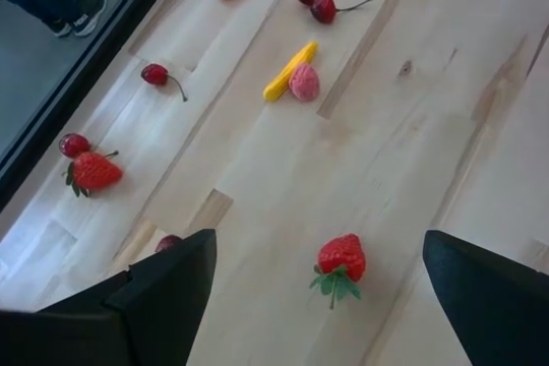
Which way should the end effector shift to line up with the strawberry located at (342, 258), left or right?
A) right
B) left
A)
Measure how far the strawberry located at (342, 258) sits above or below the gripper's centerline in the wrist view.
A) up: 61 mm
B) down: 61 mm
B)
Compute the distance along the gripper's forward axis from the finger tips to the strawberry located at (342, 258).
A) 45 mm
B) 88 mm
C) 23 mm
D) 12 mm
B)
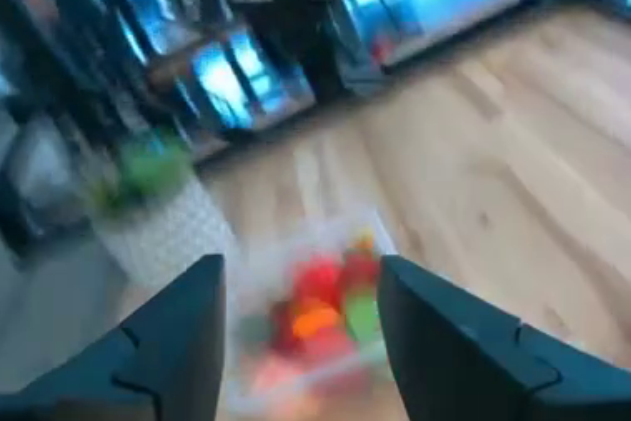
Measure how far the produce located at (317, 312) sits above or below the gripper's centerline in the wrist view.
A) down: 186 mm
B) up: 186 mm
A)
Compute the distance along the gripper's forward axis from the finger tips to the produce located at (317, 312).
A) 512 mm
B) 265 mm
B)
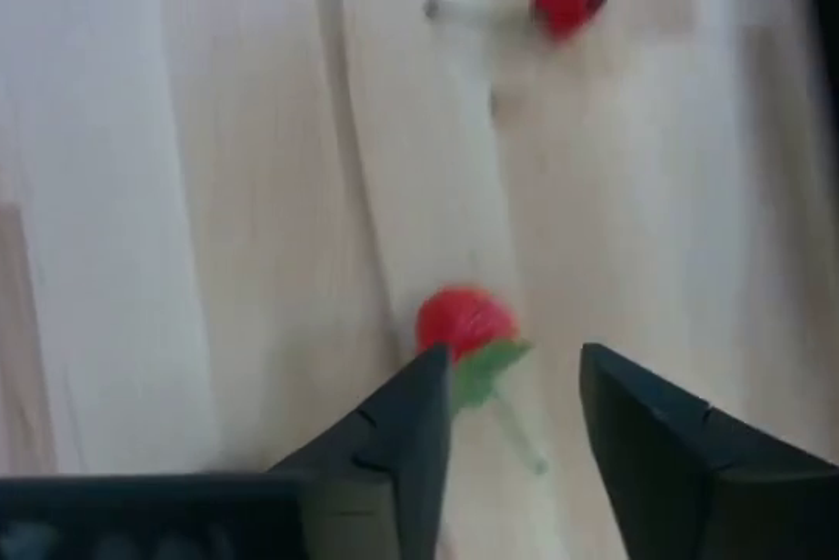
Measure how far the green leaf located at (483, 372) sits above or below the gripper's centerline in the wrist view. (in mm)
down: 17 mm
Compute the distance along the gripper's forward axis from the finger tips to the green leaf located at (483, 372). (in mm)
24 mm
